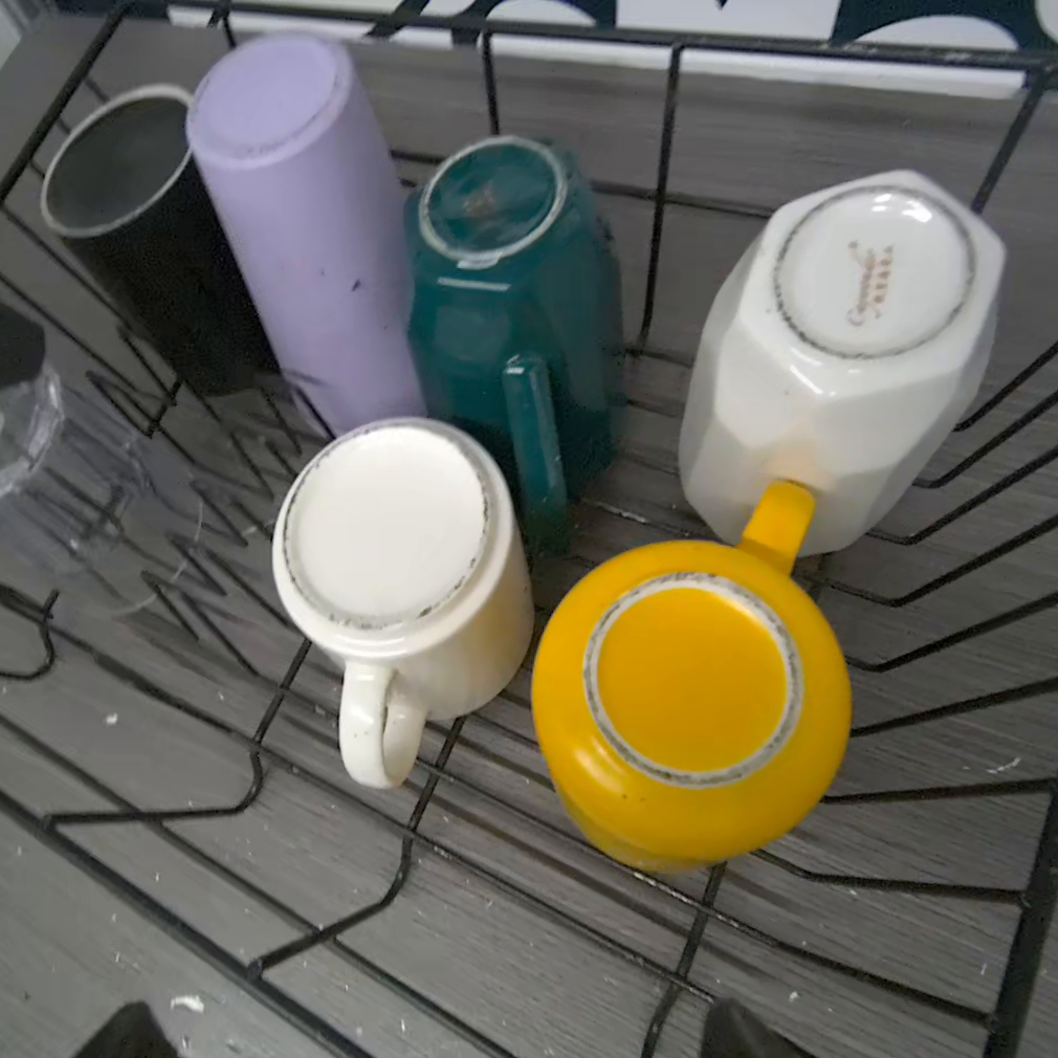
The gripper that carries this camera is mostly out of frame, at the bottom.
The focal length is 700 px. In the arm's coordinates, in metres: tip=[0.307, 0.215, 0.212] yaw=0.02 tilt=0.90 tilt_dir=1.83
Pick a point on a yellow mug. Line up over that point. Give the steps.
Yellow mug: pixel (691, 678)
Spot straight below the gripper: (569, 978)
Offset right in the picture ≈ 0.047 m
Offset up in the picture ≈ 0.068 m
Picture right, in the arm's axes = (cos(yaw), sin(yaw)) = (cos(0.02), sin(0.02)) = (1.000, 0.020)
Picture up, in the arm's axes = (-sin(yaw), cos(yaw)) = (-0.020, 1.000)
Move = offset right * picture right + offset up * picture up = 0.047 * (1.000, 0.020) + 0.068 * (-0.020, 1.000) = (0.046, 0.069) m
New position = tip + move = (0.307, 0.215) + (0.046, 0.069) = (0.353, 0.284) m
Distance to move = sqrt(0.046^2 + 0.069^2) = 0.083 m
Lined up already (within 0.02 m)? 0.083 >= 0.02, so no
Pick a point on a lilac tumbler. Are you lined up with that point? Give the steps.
Lilac tumbler: pixel (286, 141)
Spot straight below the gripper: (569, 978)
Offset right in the picture ≈ -0.056 m
Offset up in the picture ≈ 0.234 m
Picture right, in the arm's axes = (cos(yaw), sin(yaw)) = (cos(0.02), sin(0.02)) = (1.000, 0.020)
Picture up, in the arm's axes = (-sin(yaw), cos(yaw)) = (-0.020, 1.000)
Move = offset right * picture right + offset up * picture up = -0.056 * (1.000, 0.020) + 0.234 * (-0.020, 1.000) = (-0.061, 0.233) m
New position = tip + move = (0.307, 0.215) + (-0.061, 0.233) = (0.246, 0.448) m
Distance to move = sqrt((-0.061)^2 + 0.233^2) = 0.241 m
Lined up (within 0.02 m)? 0.241 >= 0.02, so no
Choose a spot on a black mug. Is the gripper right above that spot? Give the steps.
Black mug: pixel (126, 206)
Spot straight below the gripper: (569, 978)
Offset right in the picture ≈ -0.146 m
Offset up in the picture ≈ 0.274 m
Picture right, in the arm's axes = (cos(yaw), sin(yaw)) = (cos(0.02), sin(0.02)) = (1.000, 0.020)
Picture up, in the arm's axes = (-sin(yaw), cos(yaw)) = (-0.020, 1.000)
Move = offset right * picture right + offset up * picture up = -0.146 * (1.000, 0.020) + 0.274 * (-0.020, 1.000) = (-0.151, 0.271) m
New position = tip + move = (0.307, 0.215) + (-0.151, 0.271) = (0.156, 0.486) m
Distance to move = sqrt((-0.151)^2 + 0.271^2) = 0.310 m
Lined up (within 0.02 m)? 0.310 >= 0.02, so no
